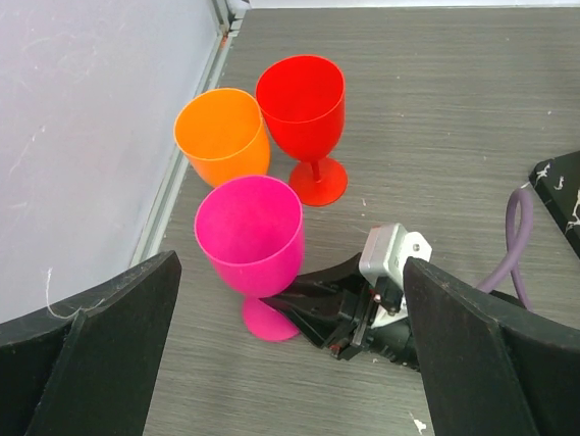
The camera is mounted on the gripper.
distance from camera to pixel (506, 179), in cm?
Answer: approx. 47.2 cm
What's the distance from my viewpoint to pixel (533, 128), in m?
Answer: approx. 0.498 m
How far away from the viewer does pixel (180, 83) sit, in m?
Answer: approx. 0.636 m
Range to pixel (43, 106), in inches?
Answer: approx. 15.4 in
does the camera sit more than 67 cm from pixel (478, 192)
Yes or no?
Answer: no
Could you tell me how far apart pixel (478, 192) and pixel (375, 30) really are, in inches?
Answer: approx. 12.7 in
